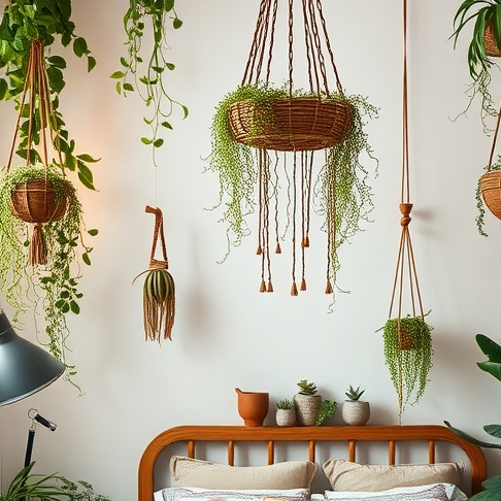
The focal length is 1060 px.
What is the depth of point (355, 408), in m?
4.68
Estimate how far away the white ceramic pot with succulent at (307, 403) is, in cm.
468.0
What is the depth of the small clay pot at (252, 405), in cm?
464.8
